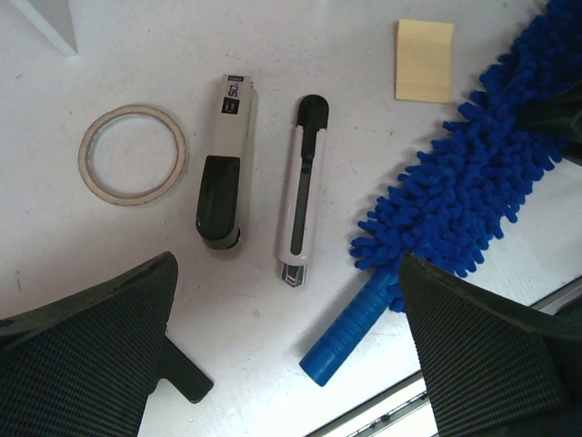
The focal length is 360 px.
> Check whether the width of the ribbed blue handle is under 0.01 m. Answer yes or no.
No
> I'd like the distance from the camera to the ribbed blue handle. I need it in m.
About 0.263 m
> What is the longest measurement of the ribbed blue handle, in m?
About 0.099 m
